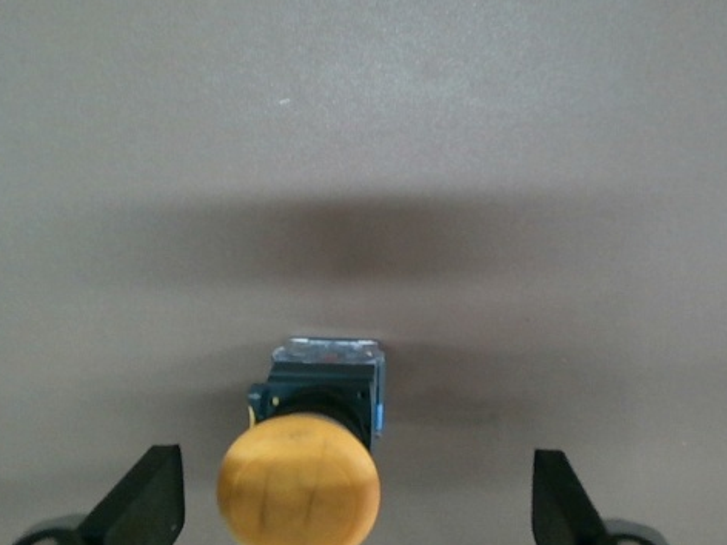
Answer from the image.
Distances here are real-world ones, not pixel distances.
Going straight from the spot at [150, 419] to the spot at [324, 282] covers 8.3 centimeters.
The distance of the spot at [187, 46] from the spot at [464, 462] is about 17.7 centimeters.
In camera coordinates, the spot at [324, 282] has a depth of 21.2 centimeters.
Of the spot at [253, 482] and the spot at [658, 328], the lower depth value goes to the spot at [253, 482].
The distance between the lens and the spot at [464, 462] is 22.4 centimeters.
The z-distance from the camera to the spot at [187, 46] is 19.8 centimeters.
